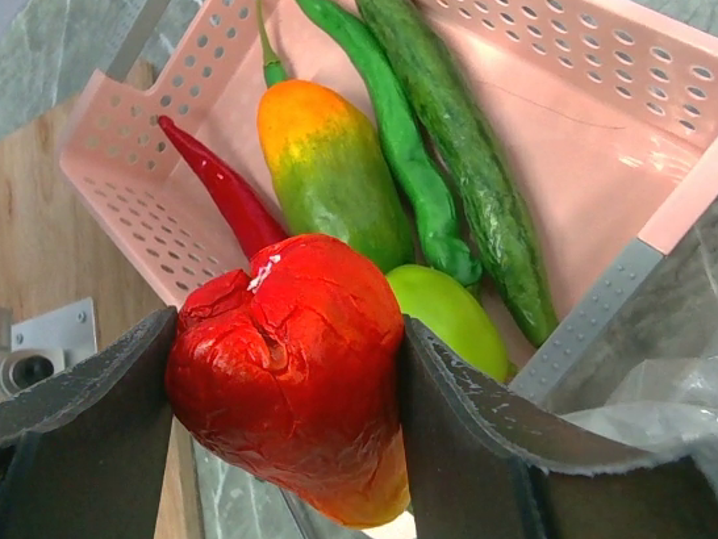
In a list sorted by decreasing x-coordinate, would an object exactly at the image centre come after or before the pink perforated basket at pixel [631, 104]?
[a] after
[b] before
a
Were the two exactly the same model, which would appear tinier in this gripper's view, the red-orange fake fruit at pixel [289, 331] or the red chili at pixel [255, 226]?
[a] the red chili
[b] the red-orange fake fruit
a
